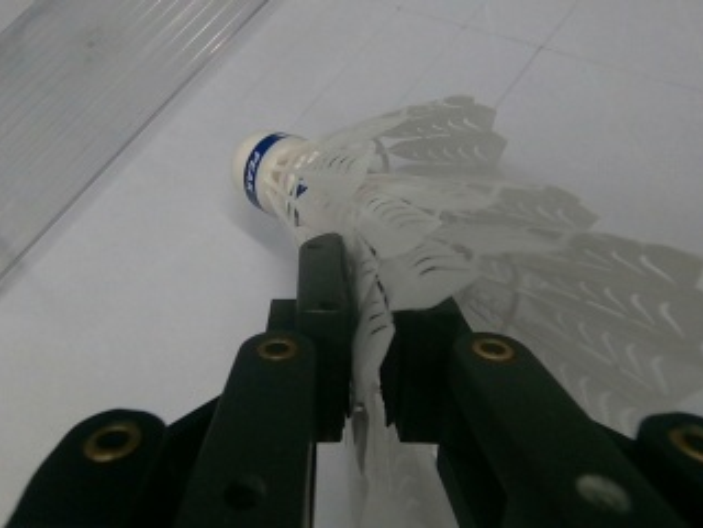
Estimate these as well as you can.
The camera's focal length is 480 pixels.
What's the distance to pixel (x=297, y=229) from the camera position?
about 134 millimetres
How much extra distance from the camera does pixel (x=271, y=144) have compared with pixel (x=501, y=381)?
about 87 millimetres
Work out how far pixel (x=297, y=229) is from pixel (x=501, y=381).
about 81 millimetres
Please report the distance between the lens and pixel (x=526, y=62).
about 167 millimetres
